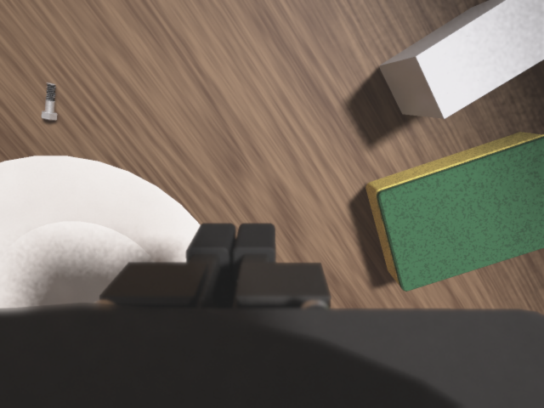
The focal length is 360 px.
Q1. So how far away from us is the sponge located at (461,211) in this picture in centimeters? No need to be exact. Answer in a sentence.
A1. The sponge located at (461,211) sits about 22 cm away.

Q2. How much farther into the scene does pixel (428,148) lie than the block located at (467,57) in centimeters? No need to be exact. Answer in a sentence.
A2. Pixel (428,148) is farther by 7 cm.

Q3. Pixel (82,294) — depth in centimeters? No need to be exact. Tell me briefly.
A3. 25 cm, roughly.

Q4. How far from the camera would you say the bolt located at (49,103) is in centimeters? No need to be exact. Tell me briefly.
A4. 22 cm.

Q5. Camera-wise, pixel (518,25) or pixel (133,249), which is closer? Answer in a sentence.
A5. Pixel (518,25) is the nearer one.

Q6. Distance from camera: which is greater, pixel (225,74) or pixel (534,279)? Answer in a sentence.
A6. Pixel (534,279) is further.

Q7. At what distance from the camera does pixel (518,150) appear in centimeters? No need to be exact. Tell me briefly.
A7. Somewhere near 21 cm.

